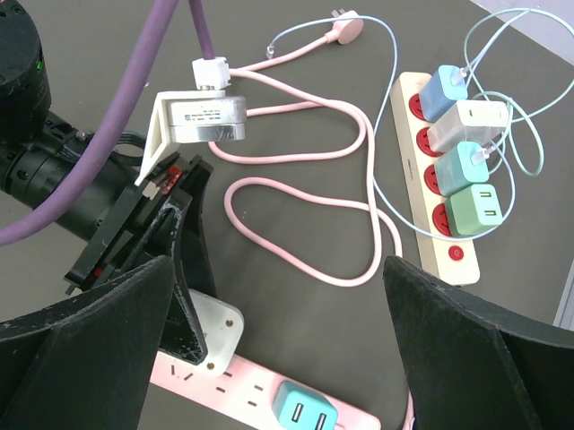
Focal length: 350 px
The TCP must translate sideways to align with the teal plug near (455, 169), by 17 centimeters right.
Along the tool axis, the teal plug near (455, 169) sits beyond the tool tip by 17 centimeters.
The pink power strip near (242, 394) is located 19 centimeters from the end effector's fingertips.
